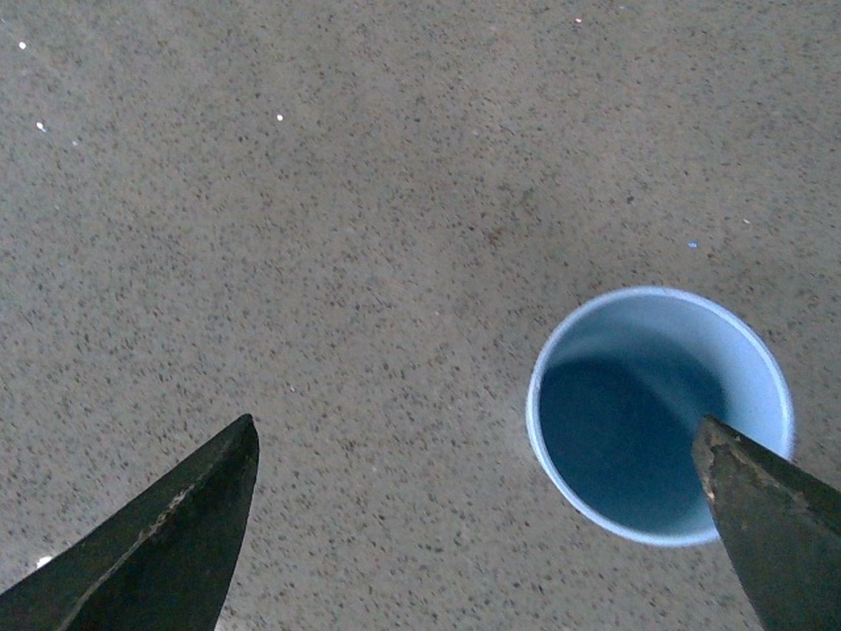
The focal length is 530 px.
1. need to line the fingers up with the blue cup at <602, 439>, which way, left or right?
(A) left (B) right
B
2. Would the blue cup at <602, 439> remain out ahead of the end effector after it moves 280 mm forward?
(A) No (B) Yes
A
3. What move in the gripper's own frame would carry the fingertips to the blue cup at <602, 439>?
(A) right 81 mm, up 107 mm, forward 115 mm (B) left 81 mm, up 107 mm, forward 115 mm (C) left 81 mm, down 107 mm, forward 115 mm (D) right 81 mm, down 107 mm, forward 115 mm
D
